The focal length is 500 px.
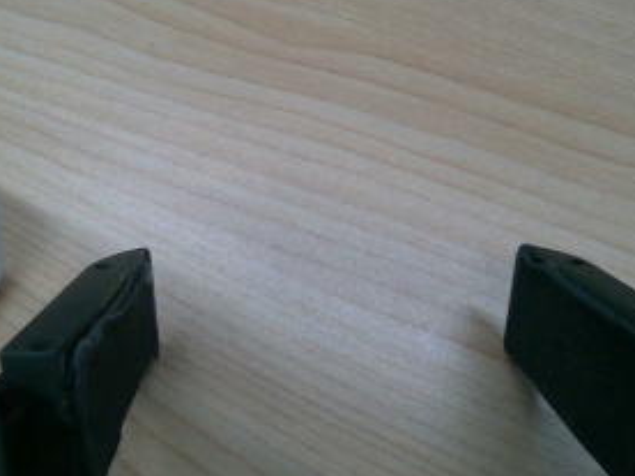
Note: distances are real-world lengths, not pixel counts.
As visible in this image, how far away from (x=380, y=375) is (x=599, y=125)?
9.8cm

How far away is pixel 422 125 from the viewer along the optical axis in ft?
0.465

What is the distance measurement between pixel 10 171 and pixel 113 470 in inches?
3.21

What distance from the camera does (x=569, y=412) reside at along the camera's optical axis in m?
0.079

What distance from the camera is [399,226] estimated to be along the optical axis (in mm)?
126

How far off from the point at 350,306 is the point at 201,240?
0.129 ft

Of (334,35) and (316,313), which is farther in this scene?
(334,35)

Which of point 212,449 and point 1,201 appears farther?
point 1,201

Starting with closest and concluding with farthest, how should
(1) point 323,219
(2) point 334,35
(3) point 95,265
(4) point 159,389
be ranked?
(3) point 95,265 < (4) point 159,389 < (1) point 323,219 < (2) point 334,35

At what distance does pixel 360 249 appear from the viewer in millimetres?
122

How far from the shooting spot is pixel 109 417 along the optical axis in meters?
0.069

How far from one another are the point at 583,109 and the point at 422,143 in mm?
50

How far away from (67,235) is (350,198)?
0.071 m

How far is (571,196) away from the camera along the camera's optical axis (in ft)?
0.437

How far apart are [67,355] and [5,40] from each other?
0.135 m

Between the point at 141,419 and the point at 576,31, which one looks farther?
the point at 576,31

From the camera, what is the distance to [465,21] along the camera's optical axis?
0.163 metres

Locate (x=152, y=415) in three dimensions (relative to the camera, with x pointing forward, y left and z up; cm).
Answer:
(10.1, 3.4, -3.7)

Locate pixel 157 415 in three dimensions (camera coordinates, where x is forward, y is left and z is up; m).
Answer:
(0.101, 0.033, -0.037)

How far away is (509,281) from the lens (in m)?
0.121

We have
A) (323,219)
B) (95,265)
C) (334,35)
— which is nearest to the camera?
(95,265)

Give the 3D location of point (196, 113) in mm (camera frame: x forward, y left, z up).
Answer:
(139, 34, 35)

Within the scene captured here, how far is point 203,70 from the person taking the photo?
0.484 feet
